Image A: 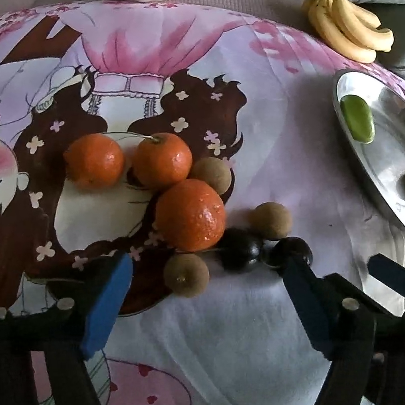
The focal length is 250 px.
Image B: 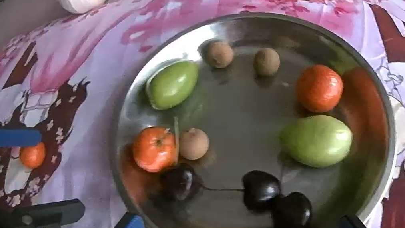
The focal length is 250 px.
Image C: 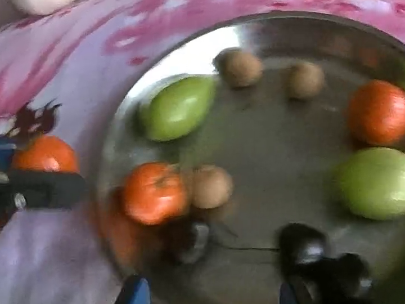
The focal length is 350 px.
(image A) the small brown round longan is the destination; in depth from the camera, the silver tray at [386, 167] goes closer
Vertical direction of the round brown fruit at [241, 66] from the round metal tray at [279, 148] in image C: up
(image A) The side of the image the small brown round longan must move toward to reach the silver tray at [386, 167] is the right.
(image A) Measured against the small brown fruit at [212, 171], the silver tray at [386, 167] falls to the right in the image.
